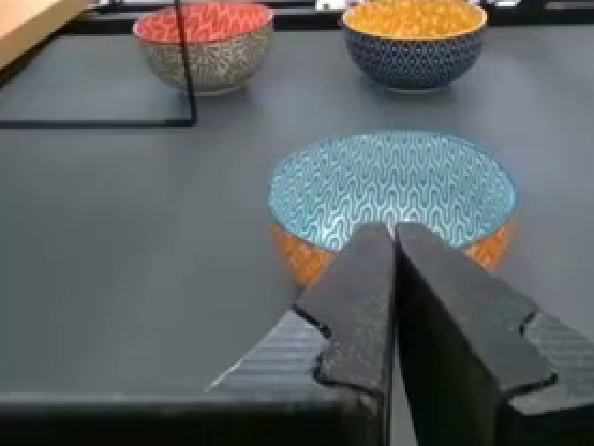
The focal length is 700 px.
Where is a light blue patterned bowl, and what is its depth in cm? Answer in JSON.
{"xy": [389, 179], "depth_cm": 38.7}
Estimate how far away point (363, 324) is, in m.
0.071
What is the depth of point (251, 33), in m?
0.575
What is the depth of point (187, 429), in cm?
3.5
